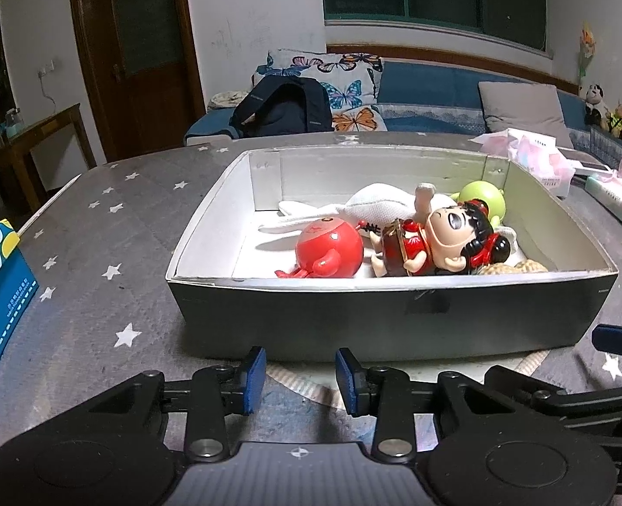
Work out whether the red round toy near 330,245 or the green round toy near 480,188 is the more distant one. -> the green round toy
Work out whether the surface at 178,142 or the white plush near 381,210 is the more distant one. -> the surface at 178,142
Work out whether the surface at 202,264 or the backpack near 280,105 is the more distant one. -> the backpack near 280,105
